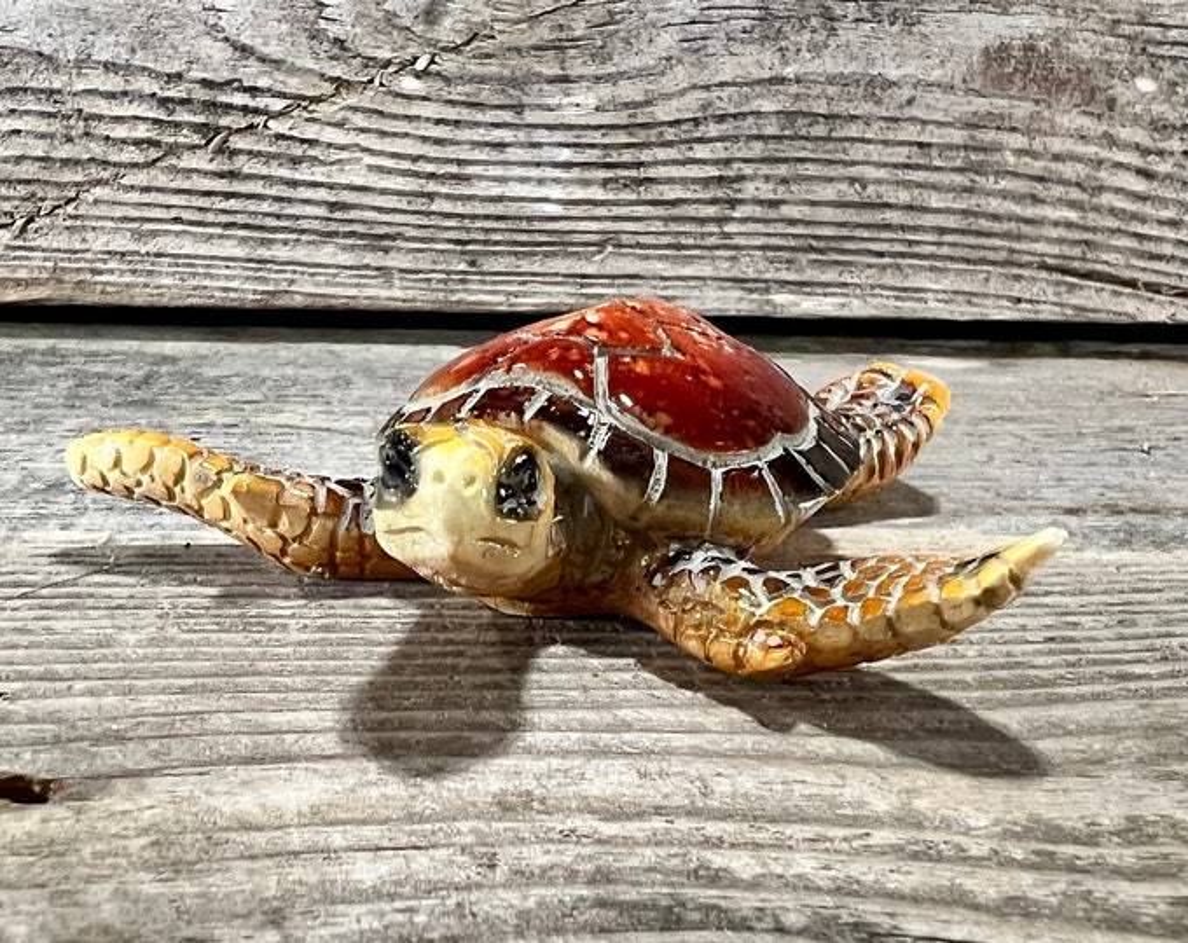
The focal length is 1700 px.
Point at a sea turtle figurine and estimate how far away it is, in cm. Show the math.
Pixel: (612, 495)
Edge pixels: (67, 453), (1059, 536)
Size in the image = √((1059 − 67)² + (536 − 453)²) = 995 px
Actual size ≈ 9.0 cm
Depth = focal length × actual size ÷ size in the image = 1700 × 9.0 ÷ 995 = 15.4 cm
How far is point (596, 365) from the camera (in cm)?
15.5
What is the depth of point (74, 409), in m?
0.20
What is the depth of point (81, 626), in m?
0.15
